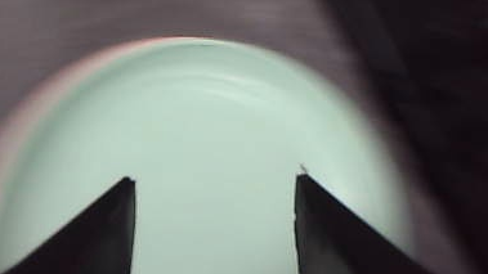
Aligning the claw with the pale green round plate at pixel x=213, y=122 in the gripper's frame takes 0.1cm left and 8.2cm down.
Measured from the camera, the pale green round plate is 33.0cm away.
